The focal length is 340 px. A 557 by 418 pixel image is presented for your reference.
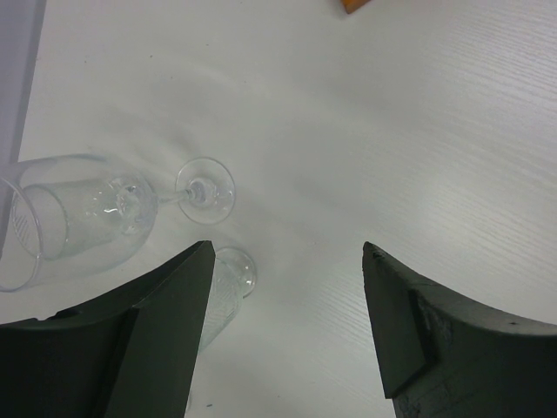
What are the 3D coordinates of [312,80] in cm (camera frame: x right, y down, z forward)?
(2.6, -11.2, 29.5)

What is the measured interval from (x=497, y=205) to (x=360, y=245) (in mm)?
112

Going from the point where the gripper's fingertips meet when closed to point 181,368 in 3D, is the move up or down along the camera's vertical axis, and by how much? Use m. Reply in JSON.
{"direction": "down", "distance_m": 0.032}

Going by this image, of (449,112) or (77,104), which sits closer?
(449,112)

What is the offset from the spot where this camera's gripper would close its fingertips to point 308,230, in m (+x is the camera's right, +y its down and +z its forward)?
(0.023, 0.000, 0.169)

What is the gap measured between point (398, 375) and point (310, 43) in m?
0.270

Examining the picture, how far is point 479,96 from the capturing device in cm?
25.6

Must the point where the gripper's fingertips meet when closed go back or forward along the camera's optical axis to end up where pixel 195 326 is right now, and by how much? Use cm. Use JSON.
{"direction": "back", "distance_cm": 2.6}

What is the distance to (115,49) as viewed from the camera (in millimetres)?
355

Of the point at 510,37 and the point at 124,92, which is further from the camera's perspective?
the point at 124,92

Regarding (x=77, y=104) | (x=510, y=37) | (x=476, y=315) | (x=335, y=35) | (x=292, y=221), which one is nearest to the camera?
(x=476, y=315)

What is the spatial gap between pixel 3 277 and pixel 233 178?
398 mm

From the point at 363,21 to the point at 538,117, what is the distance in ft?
0.497

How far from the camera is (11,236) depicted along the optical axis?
1.504ft

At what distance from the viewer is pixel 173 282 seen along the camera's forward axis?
101mm

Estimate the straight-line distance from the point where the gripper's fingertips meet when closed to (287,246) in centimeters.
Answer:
18.0

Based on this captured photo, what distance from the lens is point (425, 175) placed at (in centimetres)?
27.8

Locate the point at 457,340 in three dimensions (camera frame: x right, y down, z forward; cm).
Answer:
(3.3, 2.5, 6.4)

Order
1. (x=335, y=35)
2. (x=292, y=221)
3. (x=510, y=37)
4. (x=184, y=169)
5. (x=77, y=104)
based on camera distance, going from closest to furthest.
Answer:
1. (x=510, y=37)
2. (x=335, y=35)
3. (x=292, y=221)
4. (x=184, y=169)
5. (x=77, y=104)

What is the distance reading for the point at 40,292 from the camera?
1.504ft

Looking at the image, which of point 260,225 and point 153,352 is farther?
point 260,225

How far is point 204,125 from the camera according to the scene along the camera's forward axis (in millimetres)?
336

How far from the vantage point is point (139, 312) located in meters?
0.078

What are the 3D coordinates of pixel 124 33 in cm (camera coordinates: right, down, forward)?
(-16.4, -18.2, 34.8)

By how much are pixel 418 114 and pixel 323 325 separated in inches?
8.23

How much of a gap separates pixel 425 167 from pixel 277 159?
0.129 m

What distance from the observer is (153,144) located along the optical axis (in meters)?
0.359
